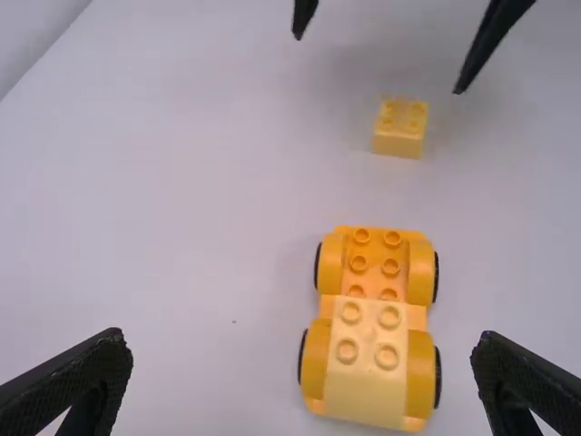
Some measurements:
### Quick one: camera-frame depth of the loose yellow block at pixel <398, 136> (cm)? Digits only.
22.8

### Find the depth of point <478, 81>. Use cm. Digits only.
27.0

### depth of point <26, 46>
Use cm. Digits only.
40.7

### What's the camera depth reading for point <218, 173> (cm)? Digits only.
26.1

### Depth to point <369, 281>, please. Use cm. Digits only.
17.8

